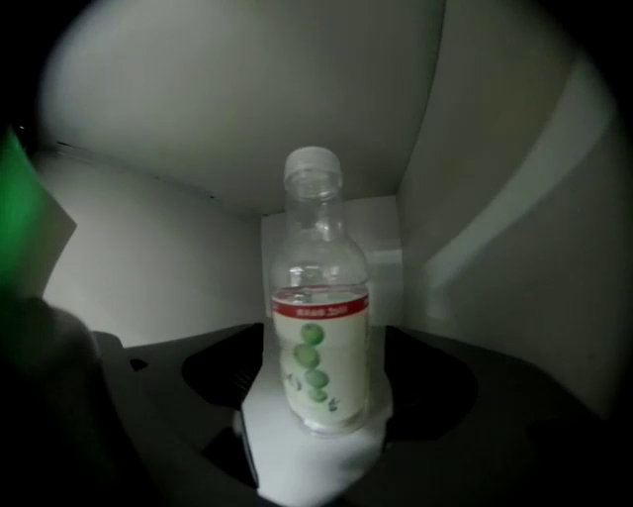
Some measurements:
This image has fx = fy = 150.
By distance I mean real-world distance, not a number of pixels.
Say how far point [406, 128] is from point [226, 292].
My estimate is 31.7cm.

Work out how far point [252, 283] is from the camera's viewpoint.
It's 28.7cm away.

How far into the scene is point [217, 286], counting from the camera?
Approximately 20.8cm.

